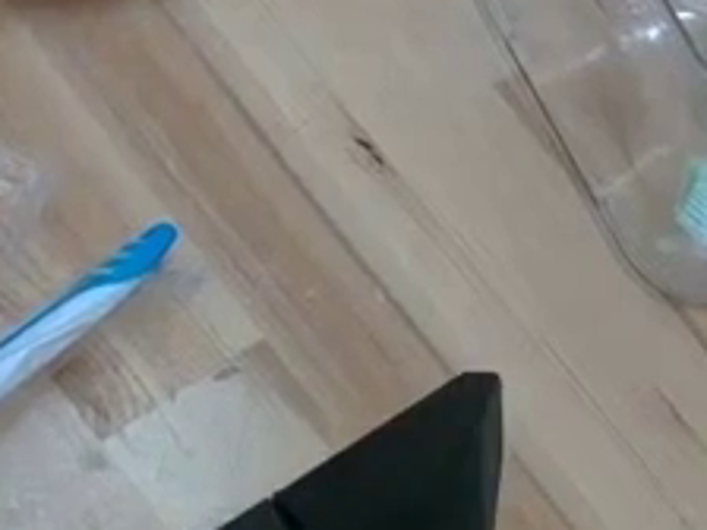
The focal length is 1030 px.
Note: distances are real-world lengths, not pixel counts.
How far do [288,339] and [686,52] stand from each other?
129mm

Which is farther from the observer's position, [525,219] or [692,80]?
[525,219]

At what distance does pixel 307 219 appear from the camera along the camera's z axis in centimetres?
27.9

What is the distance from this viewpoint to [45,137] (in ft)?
0.87

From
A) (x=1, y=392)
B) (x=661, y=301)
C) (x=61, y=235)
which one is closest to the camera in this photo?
(x=1, y=392)

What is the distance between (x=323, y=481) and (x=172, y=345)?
6.90 inches

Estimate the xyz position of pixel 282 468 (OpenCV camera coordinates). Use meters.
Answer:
(-0.015, 0.047, 0.249)

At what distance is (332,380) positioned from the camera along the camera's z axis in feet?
0.86

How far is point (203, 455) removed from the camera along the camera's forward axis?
245 mm

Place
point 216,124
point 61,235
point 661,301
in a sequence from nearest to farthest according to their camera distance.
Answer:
point 61,235
point 216,124
point 661,301

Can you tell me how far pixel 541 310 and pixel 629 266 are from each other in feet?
0.13

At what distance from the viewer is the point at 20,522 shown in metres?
0.23

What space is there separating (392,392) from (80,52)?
0.376ft

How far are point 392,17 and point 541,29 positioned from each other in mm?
52

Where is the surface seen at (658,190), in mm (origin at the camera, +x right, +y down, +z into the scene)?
(98, -24, 321)

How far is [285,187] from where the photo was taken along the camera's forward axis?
281mm

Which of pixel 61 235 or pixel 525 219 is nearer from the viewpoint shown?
pixel 61 235

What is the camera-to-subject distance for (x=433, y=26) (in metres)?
0.32

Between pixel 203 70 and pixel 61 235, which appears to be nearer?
pixel 61 235

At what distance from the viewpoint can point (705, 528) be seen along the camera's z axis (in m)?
0.28

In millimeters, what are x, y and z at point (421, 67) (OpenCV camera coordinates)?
(21, -60, 315)

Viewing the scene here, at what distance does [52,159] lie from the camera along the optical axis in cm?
26.3
